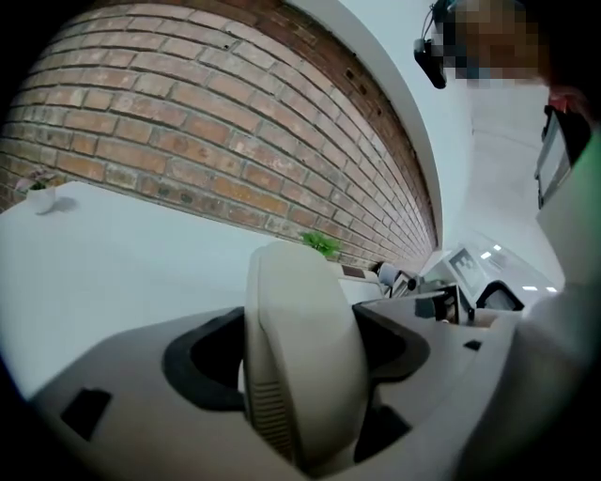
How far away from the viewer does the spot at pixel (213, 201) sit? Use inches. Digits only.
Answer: 12.8
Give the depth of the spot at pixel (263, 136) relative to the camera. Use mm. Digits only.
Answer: 307
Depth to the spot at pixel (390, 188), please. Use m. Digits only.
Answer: 0.629
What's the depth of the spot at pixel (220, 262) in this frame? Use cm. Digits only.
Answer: 24.1
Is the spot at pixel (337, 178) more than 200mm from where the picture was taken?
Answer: Yes.
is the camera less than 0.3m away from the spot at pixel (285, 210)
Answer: No.
